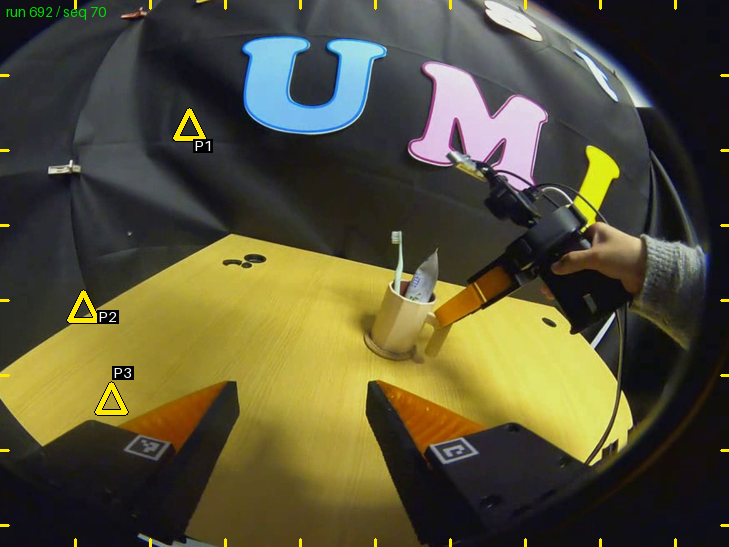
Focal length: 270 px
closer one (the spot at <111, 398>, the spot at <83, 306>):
spot at <111, 398>
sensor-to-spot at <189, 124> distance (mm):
457
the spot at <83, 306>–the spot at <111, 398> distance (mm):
491
